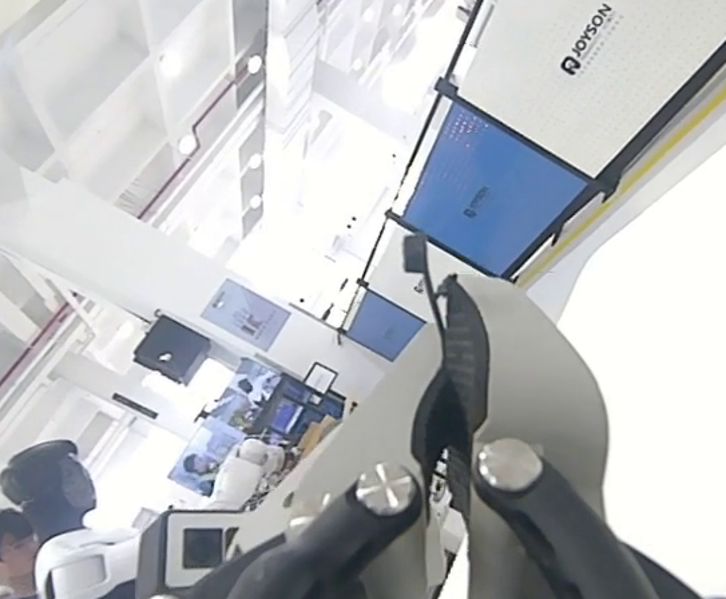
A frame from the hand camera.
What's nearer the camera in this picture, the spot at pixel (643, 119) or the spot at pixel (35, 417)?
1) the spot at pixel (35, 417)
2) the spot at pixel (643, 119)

2

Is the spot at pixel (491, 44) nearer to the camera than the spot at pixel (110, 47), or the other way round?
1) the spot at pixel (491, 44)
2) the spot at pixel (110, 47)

1

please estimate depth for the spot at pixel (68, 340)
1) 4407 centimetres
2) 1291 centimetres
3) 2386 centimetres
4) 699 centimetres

4

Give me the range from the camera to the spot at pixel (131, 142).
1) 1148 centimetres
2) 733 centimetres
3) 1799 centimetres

2

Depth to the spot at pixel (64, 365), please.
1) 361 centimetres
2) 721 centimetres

2

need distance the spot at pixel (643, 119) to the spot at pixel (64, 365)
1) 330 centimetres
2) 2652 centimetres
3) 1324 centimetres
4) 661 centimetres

4

